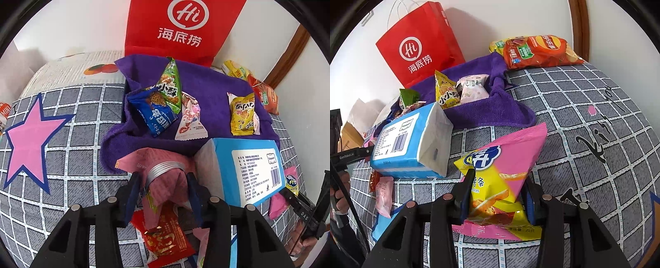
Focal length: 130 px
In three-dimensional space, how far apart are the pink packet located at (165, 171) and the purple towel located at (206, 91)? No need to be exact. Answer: I'd say 9 inches.
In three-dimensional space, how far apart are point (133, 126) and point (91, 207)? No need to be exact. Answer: I'd say 3 inches.
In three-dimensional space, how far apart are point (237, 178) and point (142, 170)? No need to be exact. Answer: I'd say 4 inches.
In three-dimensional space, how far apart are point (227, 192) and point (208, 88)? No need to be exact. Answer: I'd say 9 inches.
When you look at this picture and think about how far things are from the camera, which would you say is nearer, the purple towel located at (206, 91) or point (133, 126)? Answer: Point (133, 126) is closest.
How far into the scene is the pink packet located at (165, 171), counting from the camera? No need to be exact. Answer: Approximately 4 inches.
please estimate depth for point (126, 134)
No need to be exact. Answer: I'd estimate 5 inches.
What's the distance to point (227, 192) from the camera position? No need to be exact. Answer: I'd say 4 inches.
